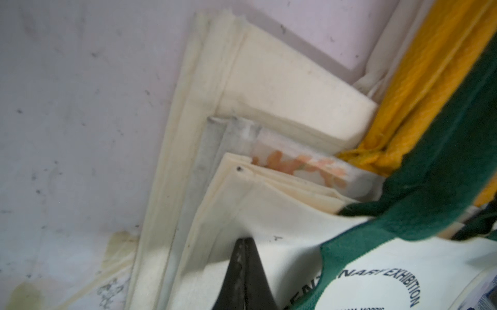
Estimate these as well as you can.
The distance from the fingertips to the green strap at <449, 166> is 95 mm.
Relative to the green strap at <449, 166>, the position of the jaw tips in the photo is lower.
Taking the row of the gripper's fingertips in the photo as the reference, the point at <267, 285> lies below it.
